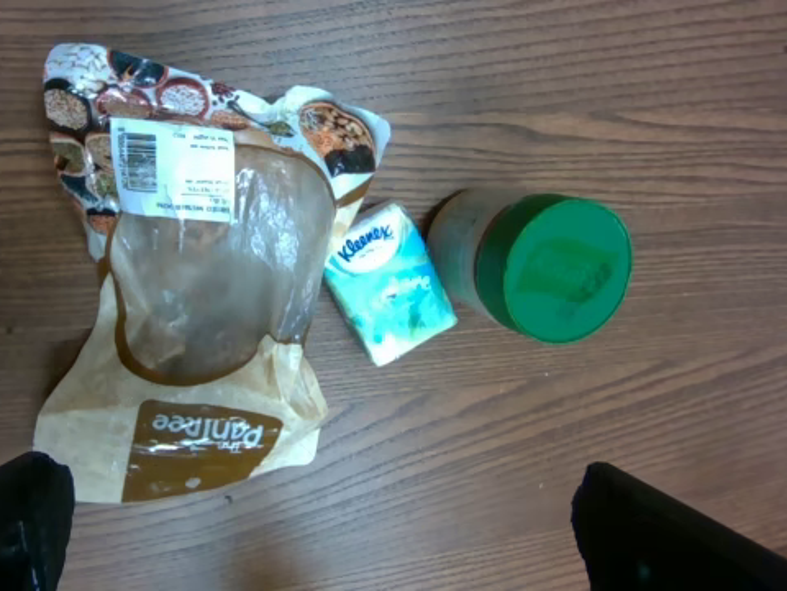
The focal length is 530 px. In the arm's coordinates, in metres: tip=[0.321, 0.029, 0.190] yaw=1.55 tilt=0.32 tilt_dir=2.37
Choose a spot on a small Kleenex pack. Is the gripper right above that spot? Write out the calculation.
Small Kleenex pack: pixel (379, 273)
Spot straight below the gripper: (240, 293)
Gap right in the picture ≈ 0.071 m
Gap up in the picture ≈ 0.005 m
Picture right, in the arm's axes = (cos(yaw), sin(yaw)) = (cos(1.55), sin(1.55)) = (0.021, 1.000)
Picture up, in the arm's axes = (-sin(yaw), cos(yaw)) = (-1.000, 0.021)
Move = gap right × picture right + gap up × picture up = 0.071 × (0.021, 1.000) + 0.005 × (-1.000, 0.021) = (-0.004, 0.071) m
Goal = tip + move = (0.321, 0.029) + (-0.004, 0.071) = (0.317, 0.100) m
Distance to move = √((-0.004)² + 0.071²) = 0.071 m
Lined up (within 0.02 m)? 0.071 ≥ 0.02, so no
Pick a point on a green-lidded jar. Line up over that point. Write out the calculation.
Green-lidded jar: pixel (533, 256)
Spot straight below the gripper: (240, 293)
Gap right in the picture ≈ 0.122 m
Gap up in the picture ≈ 0.022 m
Picture right, in the arm's axes = (cos(yaw), sin(yaw)) = (cos(1.55), sin(1.55)) = (0.021, 1.000)
Picture up, in the arm's axes = (-sin(yaw), cos(yaw)) = (-1.000, 0.021)
Move = gap right × picture right + gap up × picture up = 0.122 × (0.021, 1.000) + 0.022 × (-1.000, 0.021) = (-0.019, 0.122) m
Goal = tip + move = (0.321, 0.029) + (-0.019, 0.122) = (0.302, 0.151) m
Distance to move = √((-0.019)² + 0.122²) = 0.123 m
Lined up already (within 0.02 m)? 0.123 ≥ 0.02, so no
